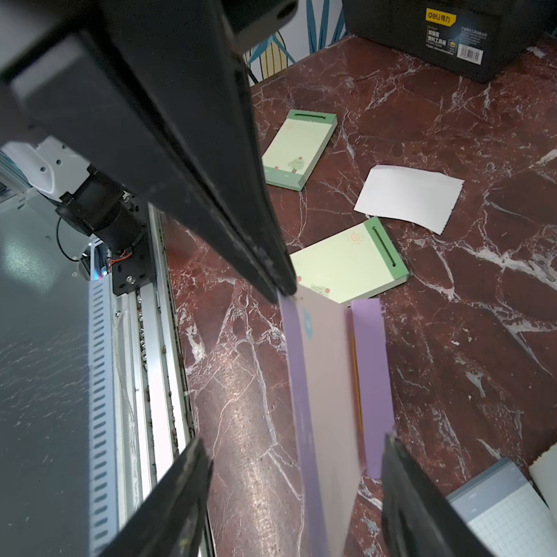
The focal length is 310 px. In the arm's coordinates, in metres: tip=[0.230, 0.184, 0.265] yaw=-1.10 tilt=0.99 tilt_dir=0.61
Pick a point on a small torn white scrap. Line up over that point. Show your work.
Small torn white scrap: at (415, 196)
Spot straight below the gripper: (296, 453)
Offset right in the image ≈ 0.118 m
Offset up in the image ≈ 0.299 m
Image right, in the arm's axes = (cos(yaw), sin(yaw)) = (cos(-1.10), sin(-1.10)) = (0.454, -0.891)
Image up, in the arm's axes = (-sin(yaw), cos(yaw)) = (0.891, 0.454)
Move = offset right * image right + offset up * image up = 0.118 * (0.454, -0.891) + 0.299 * (0.891, 0.454) = (0.320, 0.031) m
Target = tip + move = (0.230, 0.184) + (0.320, 0.031) = (0.550, 0.215) m
Length of the move = sqrt(0.320^2 + 0.031^2) = 0.321 m
Lined up before moving (within 0.02 m)? 0.321 >= 0.02, so no
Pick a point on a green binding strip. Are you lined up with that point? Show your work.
Green binding strip: at (390, 256)
Spot straight below the gripper: (296, 453)
Offset right in the image ≈ 0.072 m
Offset up in the image ≈ 0.208 m
Image right, in the arm's axes = (cos(yaw), sin(yaw)) = (cos(-1.10), sin(-1.10)) = (0.454, -0.891)
Image up, in the arm's axes = (-sin(yaw), cos(yaw)) = (0.891, 0.454)
Move = offset right * image right + offset up * image up = 0.072 * (0.454, -0.891) + 0.208 * (0.891, 0.454) = (0.218, 0.030) m
Target = tip + move = (0.230, 0.184) + (0.218, 0.030) = (0.448, 0.214) m
Length of the move = sqrt(0.218^2 + 0.030^2) = 0.220 m
Lined up (within 0.02 m)? 0.220 >= 0.02, so no
